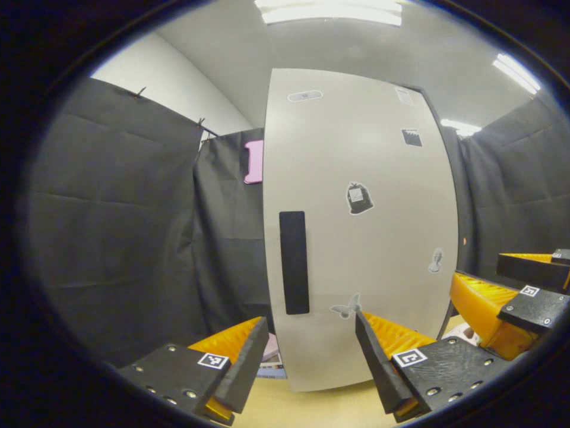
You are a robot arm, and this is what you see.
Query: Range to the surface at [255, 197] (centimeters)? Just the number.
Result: 109.6
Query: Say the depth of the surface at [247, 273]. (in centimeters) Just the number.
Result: 95.7
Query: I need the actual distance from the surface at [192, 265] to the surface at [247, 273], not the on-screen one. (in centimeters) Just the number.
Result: 34.0
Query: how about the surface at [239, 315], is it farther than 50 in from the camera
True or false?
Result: false
